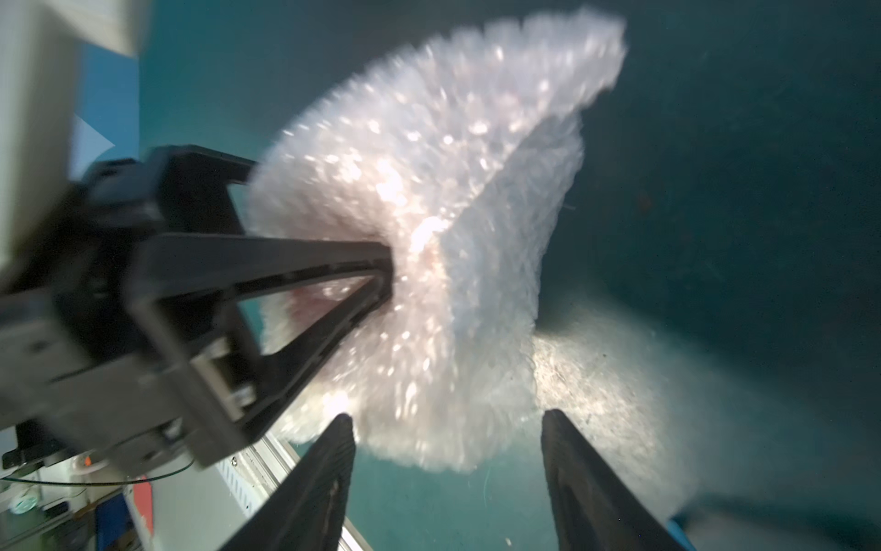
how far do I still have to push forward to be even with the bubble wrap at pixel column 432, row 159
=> 2.2 cm.
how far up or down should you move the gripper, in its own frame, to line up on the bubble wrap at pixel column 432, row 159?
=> 7.6 cm up.
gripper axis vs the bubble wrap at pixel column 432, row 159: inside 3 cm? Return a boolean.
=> False
